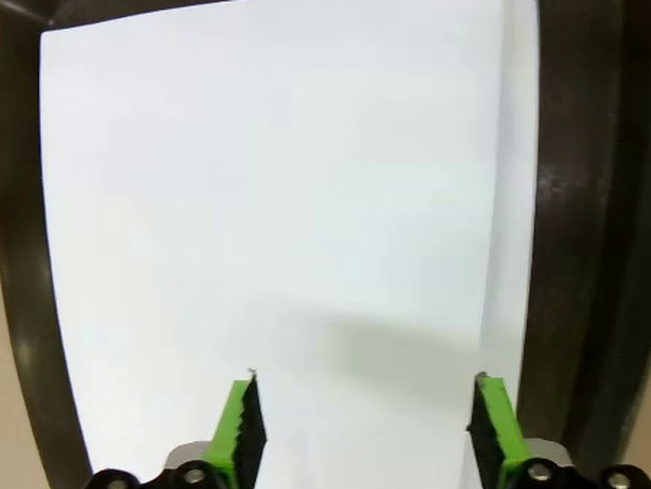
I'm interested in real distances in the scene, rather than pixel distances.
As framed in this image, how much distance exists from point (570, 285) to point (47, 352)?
26.0 cm

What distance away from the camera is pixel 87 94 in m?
0.216

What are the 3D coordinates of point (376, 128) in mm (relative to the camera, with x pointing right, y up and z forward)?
(17, 38, 168)

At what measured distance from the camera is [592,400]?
155 millimetres

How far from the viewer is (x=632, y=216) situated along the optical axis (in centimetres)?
13.8

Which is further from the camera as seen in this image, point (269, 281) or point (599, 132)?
point (269, 281)

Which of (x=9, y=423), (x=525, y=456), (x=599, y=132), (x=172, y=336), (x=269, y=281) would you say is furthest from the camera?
(x=9, y=423)

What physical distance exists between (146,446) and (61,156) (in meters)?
0.154

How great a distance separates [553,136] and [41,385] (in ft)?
0.921

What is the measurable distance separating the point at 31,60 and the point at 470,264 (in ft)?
0.737

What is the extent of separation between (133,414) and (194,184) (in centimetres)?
13.1

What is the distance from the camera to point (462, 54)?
0.151m

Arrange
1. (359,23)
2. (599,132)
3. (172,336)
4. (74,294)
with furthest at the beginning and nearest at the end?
(74,294) → (172,336) → (359,23) → (599,132)

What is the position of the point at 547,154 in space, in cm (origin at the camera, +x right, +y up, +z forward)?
(6.7, 2.8, 14.8)

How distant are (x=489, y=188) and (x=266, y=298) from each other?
0.093 meters

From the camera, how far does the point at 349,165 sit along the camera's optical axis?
0.174 meters

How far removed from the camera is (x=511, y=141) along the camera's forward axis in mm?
152

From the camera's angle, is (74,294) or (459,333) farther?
(74,294)

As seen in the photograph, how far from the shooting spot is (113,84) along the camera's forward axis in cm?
20.9

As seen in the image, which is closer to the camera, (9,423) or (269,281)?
(269,281)

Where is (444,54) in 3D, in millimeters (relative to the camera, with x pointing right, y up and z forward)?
(37, 60, 153)

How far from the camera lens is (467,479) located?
0.600ft

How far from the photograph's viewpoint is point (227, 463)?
0.351 ft
